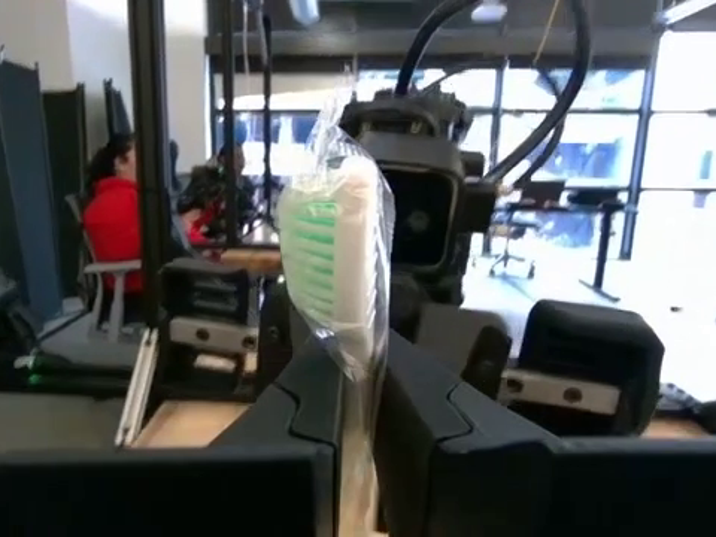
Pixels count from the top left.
Operator: the depth at the surface at (58, 285)? Tell me briefly.
Robot: The surface at (58, 285) is at a depth of 3.18 metres.
Operator: the depth at the surface at (515, 236)? Tell me briefly.
Robot: The surface at (515, 236) is at a depth of 4.10 metres.
Operator: the depth at the surface at (692, 214)? Tell me briefly.
Robot: The surface at (692, 214) is at a depth of 4.27 metres.
Operator: the depth at the surface at (290, 38)? Tell me briefly.
Robot: The surface at (290, 38) is at a depth of 3.75 metres.
Operator: the depth at the surface at (592, 197)? Tell me briefly.
Robot: The surface at (592, 197) is at a depth of 3.99 metres.
Operator: the depth at the surface at (657, 188)? Tell me briefly.
Robot: The surface at (657, 188) is at a depth of 4.28 metres.
Operator: Taking 0.42 metres as the threshold, is the surface at (164, 118) beyond it from the camera? (yes/no)
Robot: yes
Operator: How far is the surface at (58, 285) to the surface at (164, 118)? Tell me briefly.
Robot: Between the surface at (58, 285) and the surface at (164, 118), the distance is 3.19 metres.
